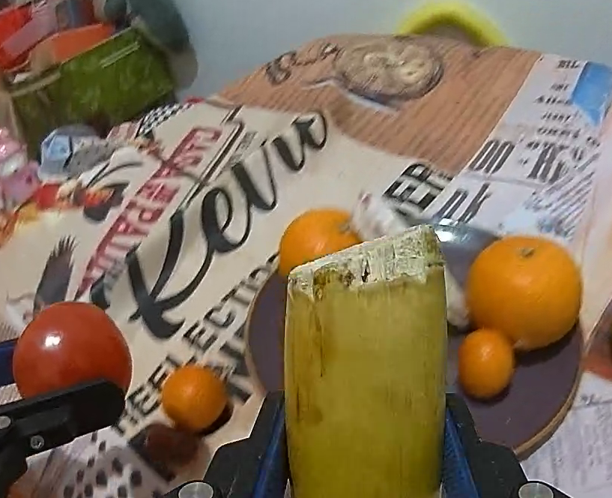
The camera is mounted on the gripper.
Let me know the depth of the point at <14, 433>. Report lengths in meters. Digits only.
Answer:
0.111
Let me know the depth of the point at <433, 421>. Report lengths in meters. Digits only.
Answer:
0.090
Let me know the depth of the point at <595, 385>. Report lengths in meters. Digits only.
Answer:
0.211
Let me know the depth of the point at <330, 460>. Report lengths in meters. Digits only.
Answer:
0.088
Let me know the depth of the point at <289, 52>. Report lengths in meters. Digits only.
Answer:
0.570
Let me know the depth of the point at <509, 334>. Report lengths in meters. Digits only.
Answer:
0.220
